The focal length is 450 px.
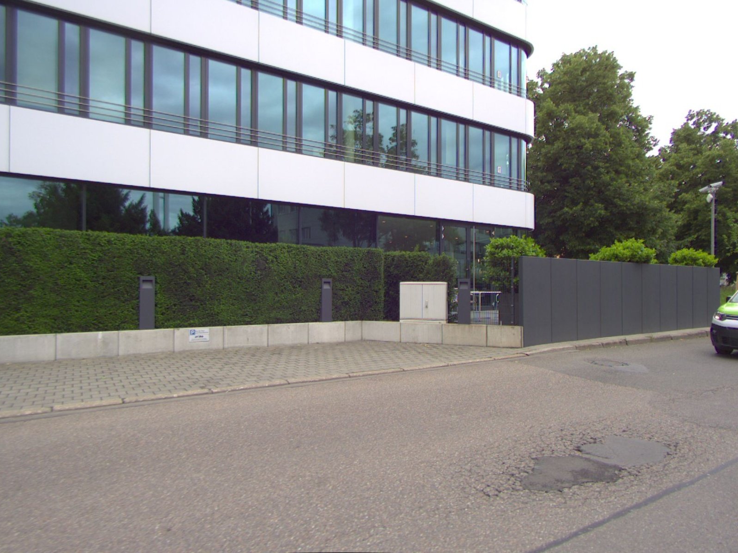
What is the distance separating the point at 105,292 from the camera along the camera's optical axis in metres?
8.17

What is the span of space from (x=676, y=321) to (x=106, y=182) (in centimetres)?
1620

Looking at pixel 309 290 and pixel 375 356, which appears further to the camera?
pixel 309 290

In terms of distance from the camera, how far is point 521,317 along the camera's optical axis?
33.4ft

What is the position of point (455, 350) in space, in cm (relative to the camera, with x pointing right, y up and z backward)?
(172, -144, -923)

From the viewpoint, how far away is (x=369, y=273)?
37.1 feet

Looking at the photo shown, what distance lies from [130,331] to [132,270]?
113 centimetres

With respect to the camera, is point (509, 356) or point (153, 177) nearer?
point (509, 356)

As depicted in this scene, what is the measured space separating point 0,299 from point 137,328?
2189 mm

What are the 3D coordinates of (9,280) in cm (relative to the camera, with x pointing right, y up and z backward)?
(-608, -6, -736)

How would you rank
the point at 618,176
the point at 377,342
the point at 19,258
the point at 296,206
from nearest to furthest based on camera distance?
the point at 19,258 → the point at 377,342 → the point at 296,206 → the point at 618,176

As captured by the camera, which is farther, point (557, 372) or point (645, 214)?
point (645, 214)

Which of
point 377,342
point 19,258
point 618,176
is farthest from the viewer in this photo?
point 618,176

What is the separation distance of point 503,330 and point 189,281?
22.3ft

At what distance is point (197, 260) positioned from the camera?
30.0 ft

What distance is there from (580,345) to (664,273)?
555cm

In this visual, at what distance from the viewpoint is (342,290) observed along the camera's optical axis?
11.0m

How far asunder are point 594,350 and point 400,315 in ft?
13.7

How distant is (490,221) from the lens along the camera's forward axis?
1743 centimetres

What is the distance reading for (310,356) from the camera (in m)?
8.15

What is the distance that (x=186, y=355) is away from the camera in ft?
27.9

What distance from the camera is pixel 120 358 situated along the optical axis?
7.64 m

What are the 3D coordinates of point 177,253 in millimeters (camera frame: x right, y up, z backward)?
(-3836, 450, -8894)
